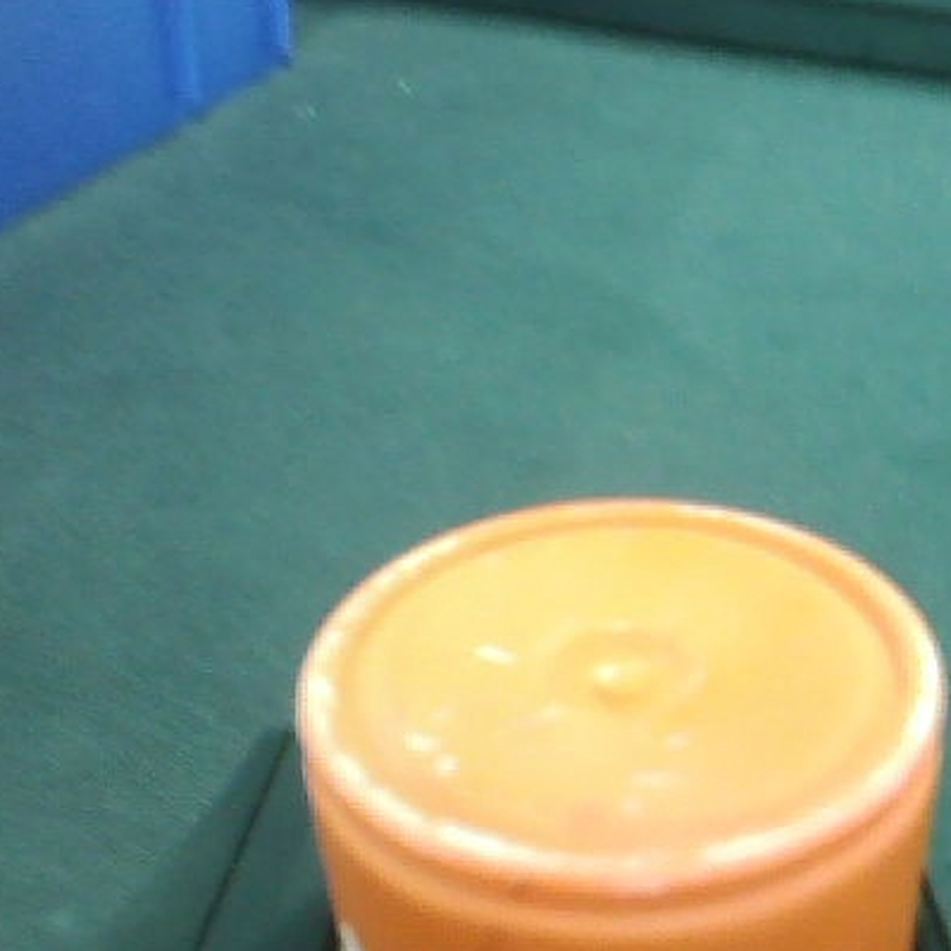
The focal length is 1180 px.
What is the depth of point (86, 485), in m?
0.365
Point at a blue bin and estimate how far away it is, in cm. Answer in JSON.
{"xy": [17, 94], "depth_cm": 48.8}
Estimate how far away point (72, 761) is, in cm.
27.9
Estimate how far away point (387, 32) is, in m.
0.775
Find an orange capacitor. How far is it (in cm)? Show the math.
Location: (618, 794)
Edges: (311, 797), (935, 797)
Apparent span = 935 - 311 = 624 px
Real span ≈ 3.9 cm
Distance = focal length × real span / apparent span = 1180 × 3.9 / 624 = 7.4 cm
